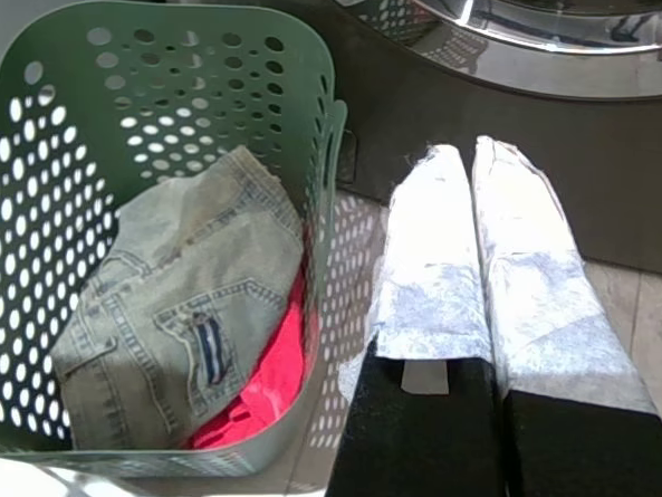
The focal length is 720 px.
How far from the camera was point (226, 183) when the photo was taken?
0.74 meters

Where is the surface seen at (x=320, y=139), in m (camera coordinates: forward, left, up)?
(0.656, 0.008, 0.100)

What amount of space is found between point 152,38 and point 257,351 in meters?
0.30

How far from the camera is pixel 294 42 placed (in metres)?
0.66

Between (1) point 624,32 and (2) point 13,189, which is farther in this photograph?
(2) point 13,189

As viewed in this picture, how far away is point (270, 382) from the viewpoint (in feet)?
2.30

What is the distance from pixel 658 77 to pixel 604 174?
17.2 cm

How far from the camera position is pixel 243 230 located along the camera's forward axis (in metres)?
0.72

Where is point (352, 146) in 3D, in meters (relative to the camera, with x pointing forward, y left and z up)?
(0.806, -0.025, 0.114)

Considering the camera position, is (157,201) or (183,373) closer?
(183,373)

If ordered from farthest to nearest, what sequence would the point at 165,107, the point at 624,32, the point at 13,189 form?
the point at 165,107 > the point at 13,189 > the point at 624,32

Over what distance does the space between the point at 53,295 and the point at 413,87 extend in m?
0.38

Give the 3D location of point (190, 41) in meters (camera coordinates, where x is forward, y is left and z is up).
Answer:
(0.672, 0.127, 0.190)

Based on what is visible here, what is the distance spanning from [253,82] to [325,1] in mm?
132

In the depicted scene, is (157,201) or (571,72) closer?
(571,72)

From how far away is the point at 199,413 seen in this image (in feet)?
2.23

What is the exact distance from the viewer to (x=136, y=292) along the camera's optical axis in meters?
0.69

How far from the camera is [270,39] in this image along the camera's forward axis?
66.2 centimetres

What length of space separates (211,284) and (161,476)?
0.18 meters

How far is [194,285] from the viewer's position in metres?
0.69

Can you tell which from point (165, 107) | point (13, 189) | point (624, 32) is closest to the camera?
point (624, 32)

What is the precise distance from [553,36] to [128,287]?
43.4 cm

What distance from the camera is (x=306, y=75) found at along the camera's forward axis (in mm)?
674
